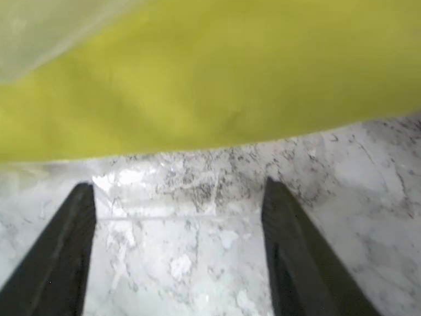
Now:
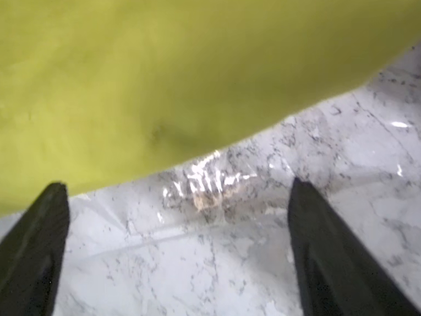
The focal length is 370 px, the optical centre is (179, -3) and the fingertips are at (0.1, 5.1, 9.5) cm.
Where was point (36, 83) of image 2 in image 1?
[120, 49]
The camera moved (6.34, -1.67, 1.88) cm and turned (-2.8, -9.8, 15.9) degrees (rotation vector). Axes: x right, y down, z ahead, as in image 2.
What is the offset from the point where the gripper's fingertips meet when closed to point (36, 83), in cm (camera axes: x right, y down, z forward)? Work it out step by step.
Same point in image 1: (120, 49)
Lens distortion: small
Corrected for the turn = (120, 49) rotated by (2.8, 9.8, -15.9) degrees = (197, 36)
Disparity in x = 197 - 36 = 161 px
Pixels from centre = 197 - 179 = 18 px
Depth = (focal length * move right - pixels from centre * move ahead) / disparity = (370 * 6.34 - 18 * 1.88) / 161 = (2345.8 - 33.84) / 161 = 2311.96 / 161 = 14.4 cm
Right of the camera: about -5.6 cm
Down from the camera: about 3.2 cm
From the fingertips = (right, down, depth) - fingertips = (-5.6, 3.2, 14.4) - (0.1, 5.1, 9.5) = (-5.7, -1.9, 4.9) cm
If I closed now, would that point be between the fingertips? no
